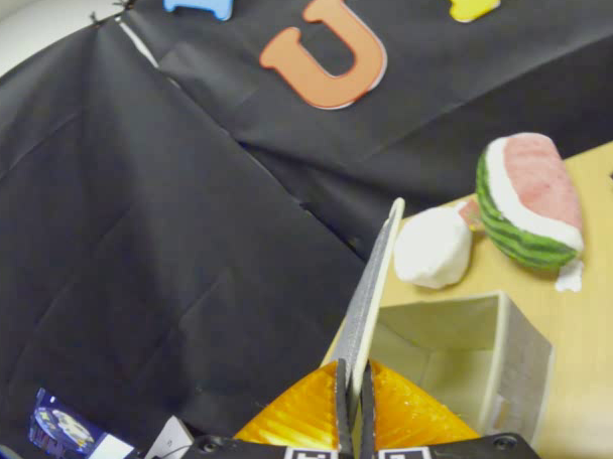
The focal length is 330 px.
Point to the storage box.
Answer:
[492, 350]

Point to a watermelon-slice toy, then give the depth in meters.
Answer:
(530, 199), 0.352 meters

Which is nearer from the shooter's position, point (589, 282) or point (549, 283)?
point (589, 282)

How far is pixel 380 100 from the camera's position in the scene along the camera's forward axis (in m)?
0.71

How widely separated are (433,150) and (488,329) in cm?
57.1

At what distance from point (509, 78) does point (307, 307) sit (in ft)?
3.11

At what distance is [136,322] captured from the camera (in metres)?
0.84

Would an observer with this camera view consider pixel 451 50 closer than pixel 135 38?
Yes

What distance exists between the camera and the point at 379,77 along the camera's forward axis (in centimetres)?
66.9

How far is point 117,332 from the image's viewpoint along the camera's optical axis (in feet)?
2.65

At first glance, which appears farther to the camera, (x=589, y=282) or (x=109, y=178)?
(x=109, y=178)

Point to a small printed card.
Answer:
(69, 432)

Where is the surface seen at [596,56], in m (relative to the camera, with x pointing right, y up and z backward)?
(0.549, 0.396, -0.344)

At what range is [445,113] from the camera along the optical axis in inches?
25.58

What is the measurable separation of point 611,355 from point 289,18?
38.78 inches

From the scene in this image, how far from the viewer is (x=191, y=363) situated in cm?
88.0

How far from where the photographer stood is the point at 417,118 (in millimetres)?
696

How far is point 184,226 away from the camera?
3.080ft

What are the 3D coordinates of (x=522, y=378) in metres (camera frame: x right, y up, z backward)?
(0.187, -0.163, -0.216)

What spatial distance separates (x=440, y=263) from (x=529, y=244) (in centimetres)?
15.9
